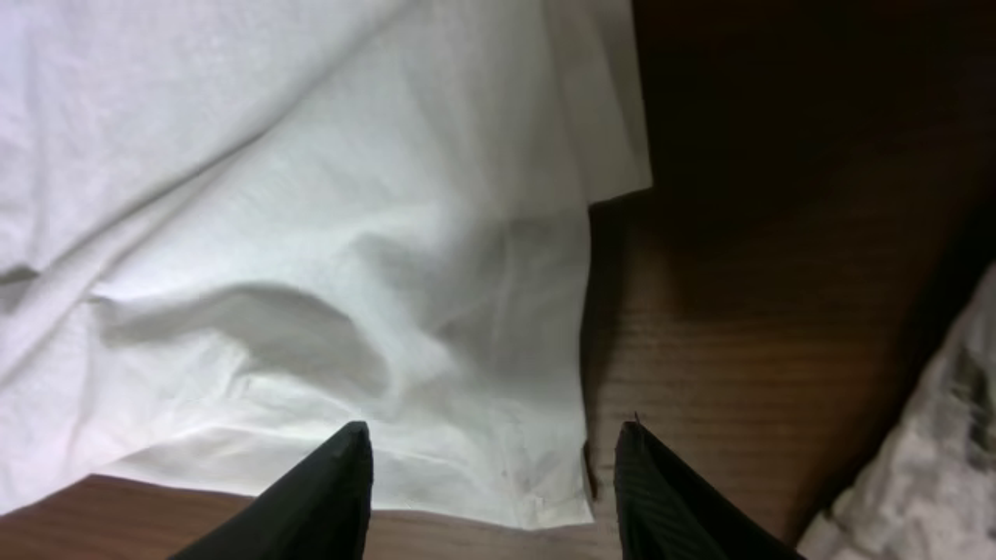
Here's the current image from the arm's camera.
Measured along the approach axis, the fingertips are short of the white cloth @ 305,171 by 5.0 cm.
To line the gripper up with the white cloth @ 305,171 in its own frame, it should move 4.6 cm to the left and 4.4 cm up.
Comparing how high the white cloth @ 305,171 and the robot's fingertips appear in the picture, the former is higher.
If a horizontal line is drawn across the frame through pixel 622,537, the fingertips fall above it.
